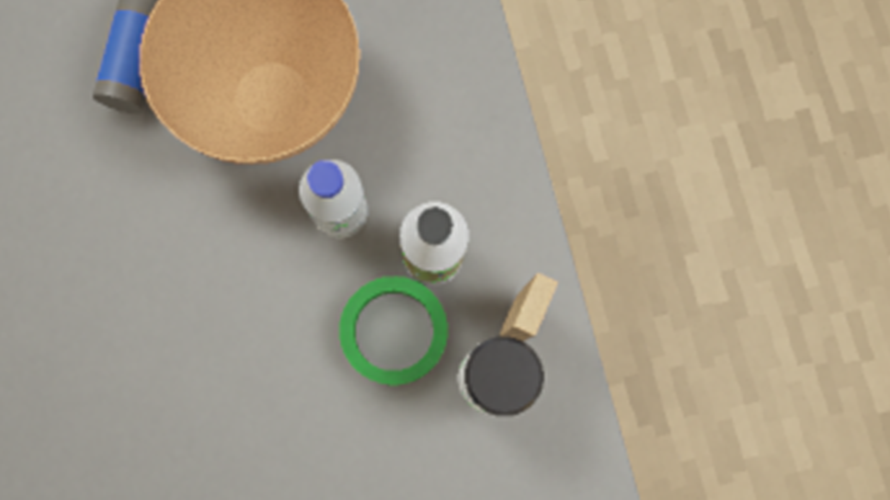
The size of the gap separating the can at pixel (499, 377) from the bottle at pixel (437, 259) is 7 cm.
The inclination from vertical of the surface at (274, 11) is 34°.
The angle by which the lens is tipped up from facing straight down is 11°.
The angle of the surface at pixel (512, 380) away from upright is 90°.
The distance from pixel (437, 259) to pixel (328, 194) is 11 cm.
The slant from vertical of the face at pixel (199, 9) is 24°.
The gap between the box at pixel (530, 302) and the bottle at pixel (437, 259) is 6 cm.
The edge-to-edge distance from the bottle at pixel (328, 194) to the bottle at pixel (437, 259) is 5 cm.
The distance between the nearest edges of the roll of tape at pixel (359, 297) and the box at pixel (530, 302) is 5 cm.
